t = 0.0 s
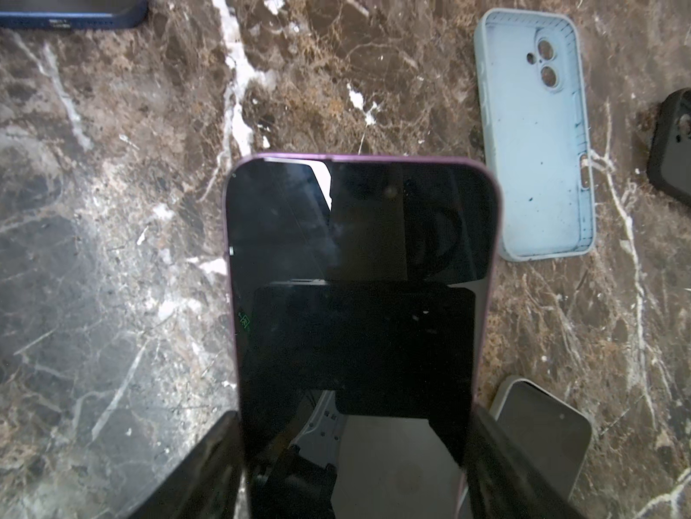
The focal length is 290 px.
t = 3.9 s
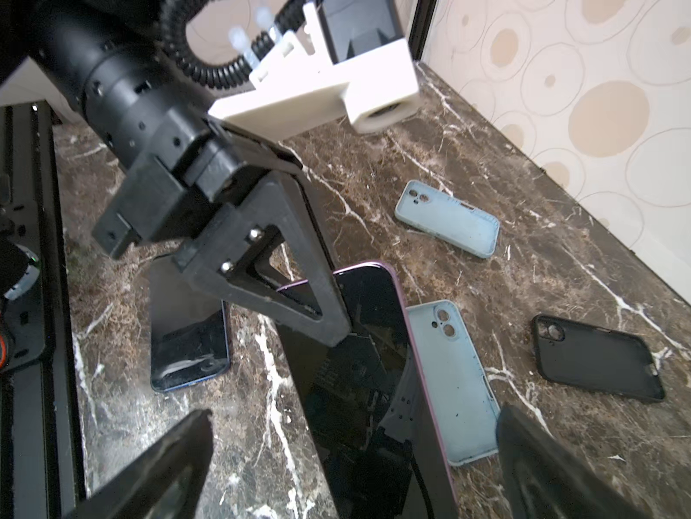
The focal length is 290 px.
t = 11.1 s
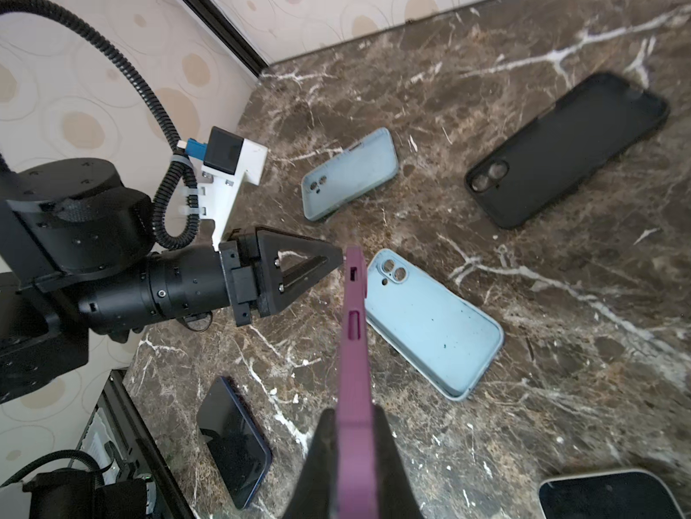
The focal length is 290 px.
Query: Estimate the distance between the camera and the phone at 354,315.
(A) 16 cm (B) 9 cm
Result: B
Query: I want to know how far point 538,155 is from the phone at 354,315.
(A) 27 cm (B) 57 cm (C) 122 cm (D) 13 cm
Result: A
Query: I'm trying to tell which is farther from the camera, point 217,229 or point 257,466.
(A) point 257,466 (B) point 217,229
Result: A
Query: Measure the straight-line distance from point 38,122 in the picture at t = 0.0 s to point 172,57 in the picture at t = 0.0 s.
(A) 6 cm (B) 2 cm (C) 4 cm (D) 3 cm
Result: A
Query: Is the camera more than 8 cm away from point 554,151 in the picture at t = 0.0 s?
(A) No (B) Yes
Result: B
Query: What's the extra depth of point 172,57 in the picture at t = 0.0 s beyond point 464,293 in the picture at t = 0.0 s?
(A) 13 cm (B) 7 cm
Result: B
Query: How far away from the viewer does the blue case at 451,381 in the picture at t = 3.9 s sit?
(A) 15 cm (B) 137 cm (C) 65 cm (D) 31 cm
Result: D
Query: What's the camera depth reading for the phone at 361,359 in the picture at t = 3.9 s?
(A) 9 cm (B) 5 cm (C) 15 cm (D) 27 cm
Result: C
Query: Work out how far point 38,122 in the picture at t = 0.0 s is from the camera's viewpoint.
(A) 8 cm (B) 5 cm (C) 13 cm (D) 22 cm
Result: C
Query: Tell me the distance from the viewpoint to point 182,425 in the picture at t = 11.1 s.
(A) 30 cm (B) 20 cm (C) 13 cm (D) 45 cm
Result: D
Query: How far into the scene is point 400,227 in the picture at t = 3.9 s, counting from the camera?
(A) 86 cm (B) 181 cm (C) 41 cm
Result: C
